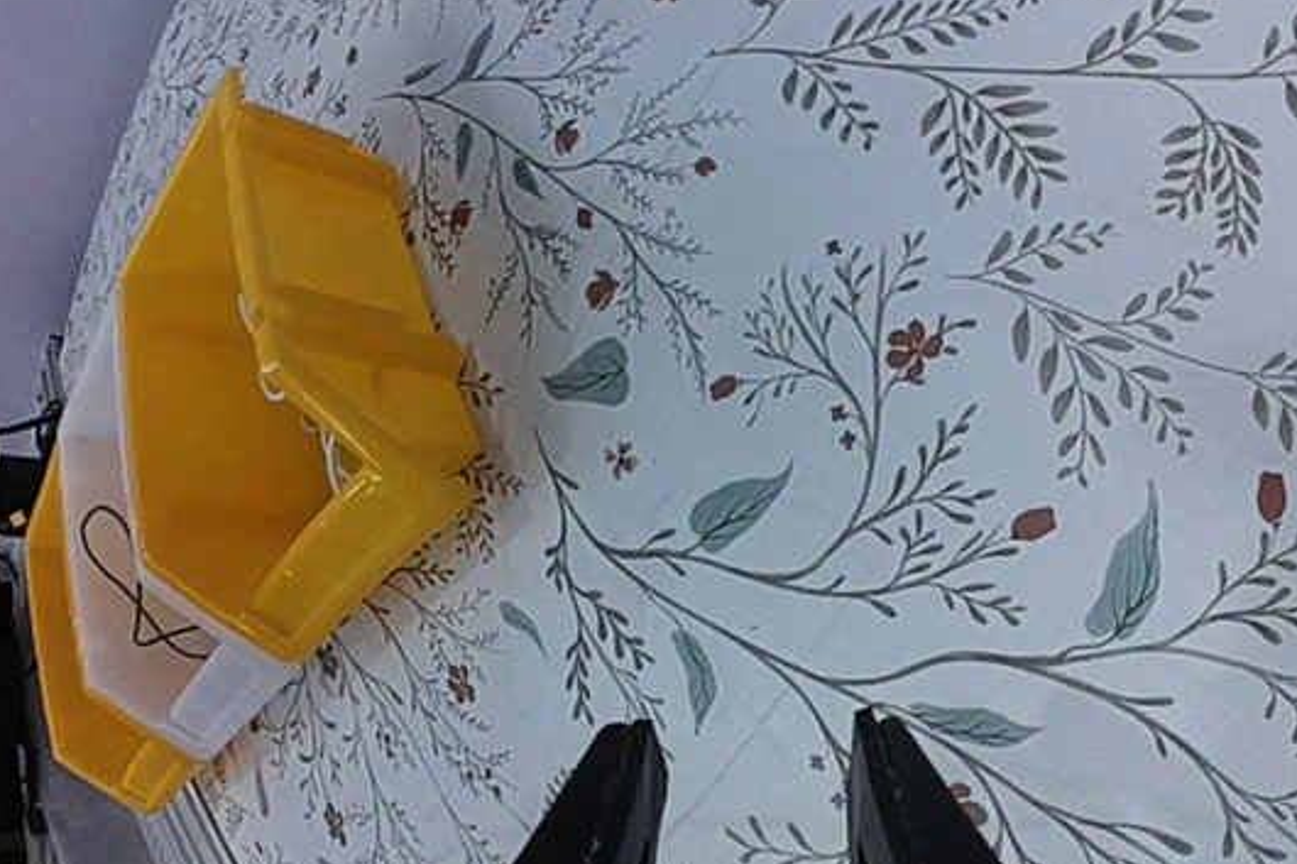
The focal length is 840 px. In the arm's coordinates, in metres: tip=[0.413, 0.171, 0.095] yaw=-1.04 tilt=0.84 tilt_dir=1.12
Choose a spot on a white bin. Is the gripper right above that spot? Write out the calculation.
White bin: pixel (165, 664)
Spot straight below the gripper: (962, 644)
Offset right in the picture ≈ -0.340 m
Offset up in the picture ≈ -0.048 m
Picture right, in the arm's axes = (cos(yaw), sin(yaw)) = (cos(-1.04), sin(-1.04)) = (0.506, -0.862)
Picture up, in the arm's axes = (-sin(yaw), cos(yaw)) = (0.862, 0.506)
Move = offset right * picture right + offset up * picture up = -0.340 * (0.506, -0.862) + (-0.048) * (0.862, 0.506) = (-0.213, 0.269) m
Goal = tip + move = (0.413, 0.171) + (-0.213, 0.269) = (0.200, 0.440) m
Distance to move = sqrt((-0.213)^2 + 0.269^2) = 0.343 m
Lined up (within 0.02 m)? 0.343 >= 0.02, so no
